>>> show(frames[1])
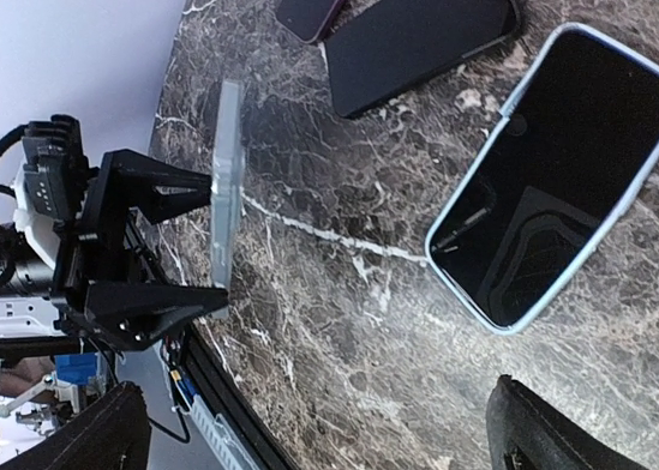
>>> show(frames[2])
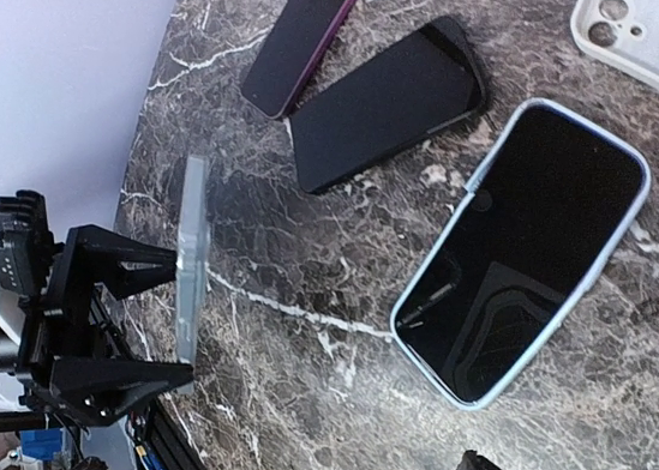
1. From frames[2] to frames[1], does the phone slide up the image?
yes
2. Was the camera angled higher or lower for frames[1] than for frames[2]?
lower
